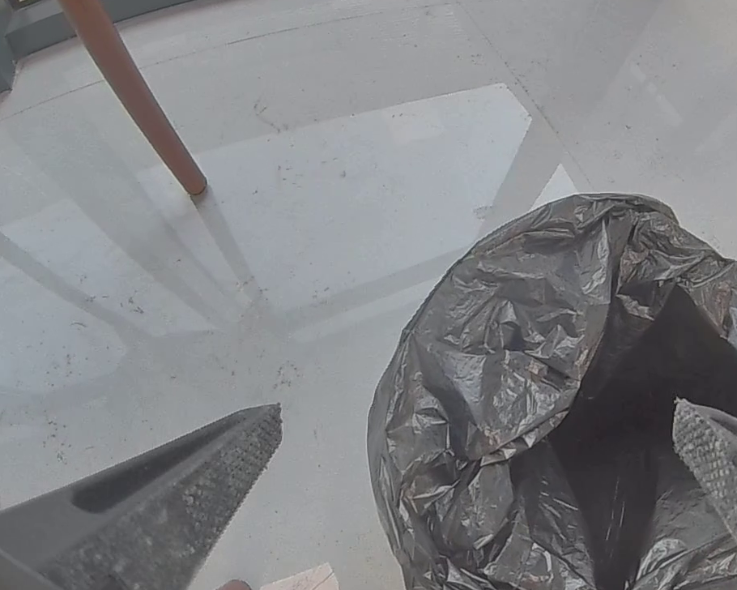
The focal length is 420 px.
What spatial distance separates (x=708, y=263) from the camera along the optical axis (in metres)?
0.183

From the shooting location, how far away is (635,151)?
1.650 feet

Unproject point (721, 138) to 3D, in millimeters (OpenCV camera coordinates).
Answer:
(588, -245, 507)

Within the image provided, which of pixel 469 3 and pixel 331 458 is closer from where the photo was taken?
pixel 331 458

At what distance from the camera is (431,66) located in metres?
0.553

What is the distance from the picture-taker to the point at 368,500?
1.251 feet

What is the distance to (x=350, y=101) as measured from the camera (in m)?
0.534

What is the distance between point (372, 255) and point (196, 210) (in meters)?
0.214

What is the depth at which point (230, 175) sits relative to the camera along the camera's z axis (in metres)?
0.495

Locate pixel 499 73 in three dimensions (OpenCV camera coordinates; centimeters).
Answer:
(19.0, -33.1, 54.8)

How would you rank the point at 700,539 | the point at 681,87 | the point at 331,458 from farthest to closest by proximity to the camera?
the point at 681,87 → the point at 331,458 → the point at 700,539

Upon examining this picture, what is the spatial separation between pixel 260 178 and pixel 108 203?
0.632ft

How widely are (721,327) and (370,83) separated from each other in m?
0.525

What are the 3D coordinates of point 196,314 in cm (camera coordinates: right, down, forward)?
(-18.1, 2.4, 44.3)

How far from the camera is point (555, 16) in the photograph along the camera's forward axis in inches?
23.20

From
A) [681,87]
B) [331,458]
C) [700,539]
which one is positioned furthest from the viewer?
[681,87]

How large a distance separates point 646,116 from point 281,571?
759 millimetres

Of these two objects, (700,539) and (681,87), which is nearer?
(700,539)

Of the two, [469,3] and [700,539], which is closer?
[700,539]

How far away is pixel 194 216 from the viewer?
477mm

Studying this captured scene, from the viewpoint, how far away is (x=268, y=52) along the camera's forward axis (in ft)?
1.832

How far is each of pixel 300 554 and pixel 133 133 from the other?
52.3 cm

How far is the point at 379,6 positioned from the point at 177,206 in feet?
1.481
